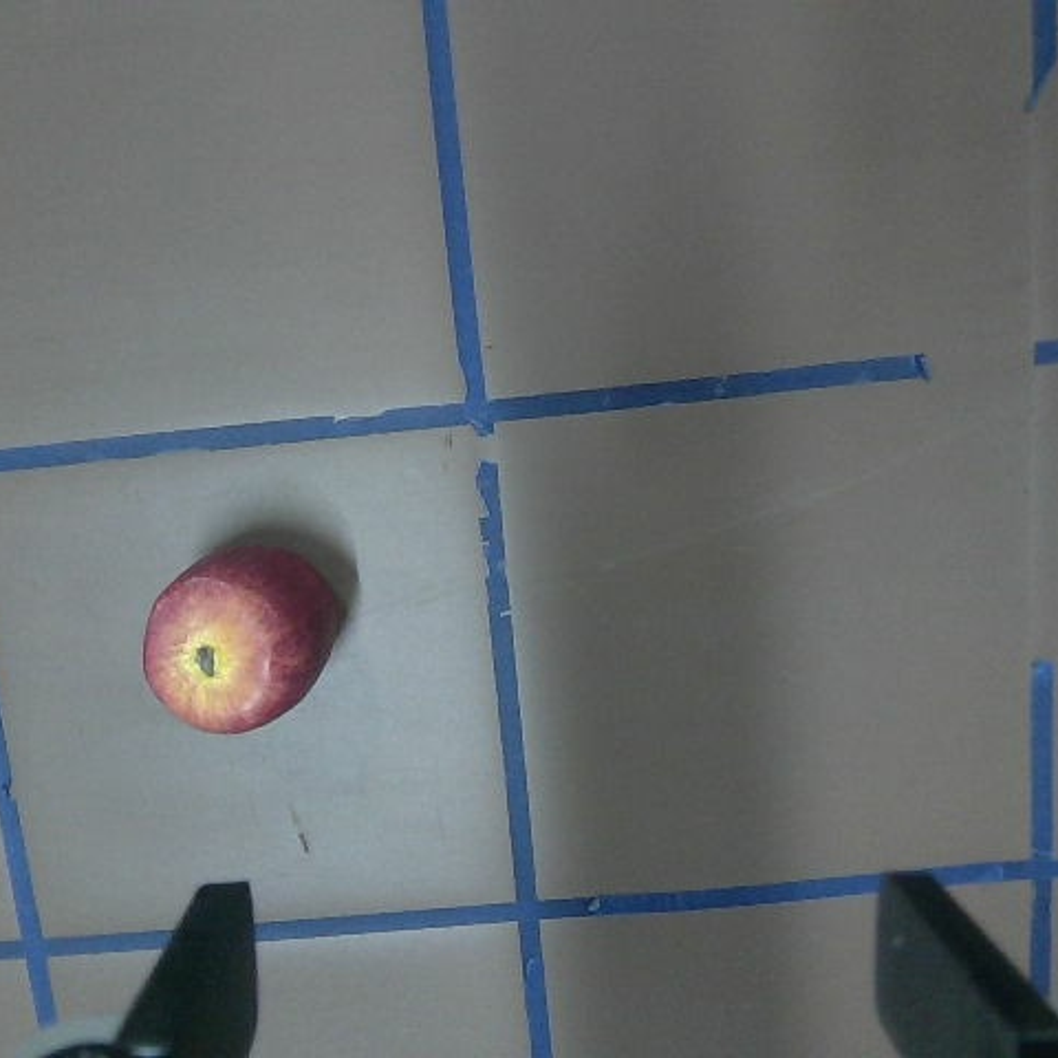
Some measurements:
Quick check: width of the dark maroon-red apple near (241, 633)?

Approx. 8.3 centimetres

